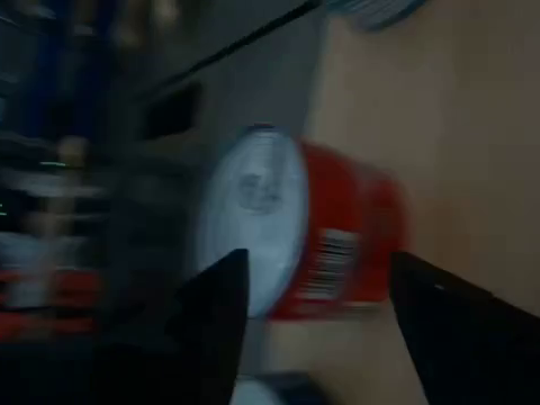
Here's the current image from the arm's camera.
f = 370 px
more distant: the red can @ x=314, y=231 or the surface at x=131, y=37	the surface at x=131, y=37
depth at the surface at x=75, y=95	3.73 m
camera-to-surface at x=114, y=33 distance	3.85 m
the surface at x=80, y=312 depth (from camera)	2.32 m
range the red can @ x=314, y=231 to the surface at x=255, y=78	2.04 m
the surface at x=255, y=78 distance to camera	2.04 m
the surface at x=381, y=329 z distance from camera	0.16 m
